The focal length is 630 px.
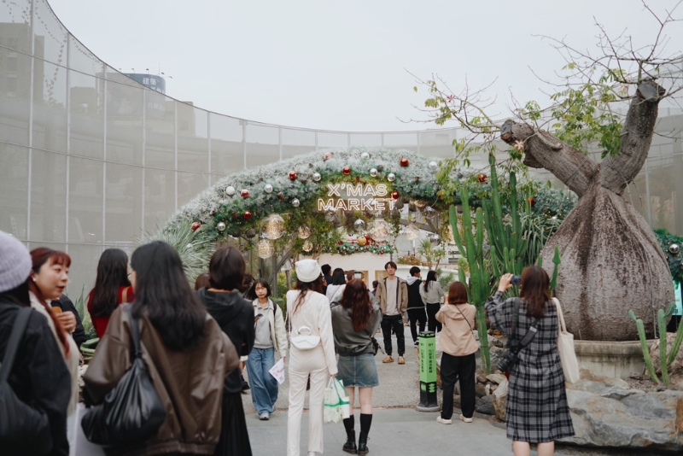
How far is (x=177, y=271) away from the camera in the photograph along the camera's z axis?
2758mm

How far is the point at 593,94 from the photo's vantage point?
8.09 m

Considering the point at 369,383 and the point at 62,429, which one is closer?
the point at 62,429

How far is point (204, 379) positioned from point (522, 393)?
2.69m

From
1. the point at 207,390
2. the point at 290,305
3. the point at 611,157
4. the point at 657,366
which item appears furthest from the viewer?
the point at 611,157

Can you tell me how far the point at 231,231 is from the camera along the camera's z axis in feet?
36.1

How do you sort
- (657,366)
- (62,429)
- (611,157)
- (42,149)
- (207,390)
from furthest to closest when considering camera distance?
(42,149) → (611,157) → (657,366) → (207,390) → (62,429)

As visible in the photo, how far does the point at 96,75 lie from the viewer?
522 inches

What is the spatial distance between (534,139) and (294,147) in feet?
33.0

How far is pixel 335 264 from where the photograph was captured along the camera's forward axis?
2930cm

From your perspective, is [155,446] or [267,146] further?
[267,146]

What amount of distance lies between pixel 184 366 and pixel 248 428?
168 inches

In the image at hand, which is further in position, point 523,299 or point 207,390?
point 523,299

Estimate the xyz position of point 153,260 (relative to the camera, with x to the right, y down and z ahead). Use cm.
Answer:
(-82, 14, 272)

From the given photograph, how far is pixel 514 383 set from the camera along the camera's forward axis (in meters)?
4.61

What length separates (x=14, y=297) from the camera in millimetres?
2344

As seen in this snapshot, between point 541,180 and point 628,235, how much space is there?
480cm

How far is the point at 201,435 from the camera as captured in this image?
8.94 feet

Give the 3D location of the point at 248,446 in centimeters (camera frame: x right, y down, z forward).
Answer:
(-52, 122, 351)

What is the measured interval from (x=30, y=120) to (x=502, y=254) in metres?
8.55

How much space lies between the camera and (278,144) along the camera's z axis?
16922 mm

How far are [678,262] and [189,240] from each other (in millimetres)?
7864

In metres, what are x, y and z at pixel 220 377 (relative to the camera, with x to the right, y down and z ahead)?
(-0.53, 0.65, 2.76)
